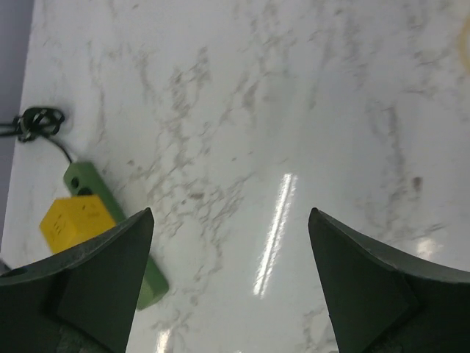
Q1. What's the fingertip-to-target distance if the target is the green power strip at [82, 179]?
1) 0.65 m
2) 0.36 m
A1. 2

Q2. How far in front of the end effector tip, along its axis, is the yellow cube adapter at [74, 220]?
1) 0.05 m
2) 0.11 m
A2. 2

Q3. Tell me the sideways distance I'd have to cover to line up with the yellow cube adapter at [74, 220].
1) left: 0.19 m
2) right: 0.19 m
A3. 1

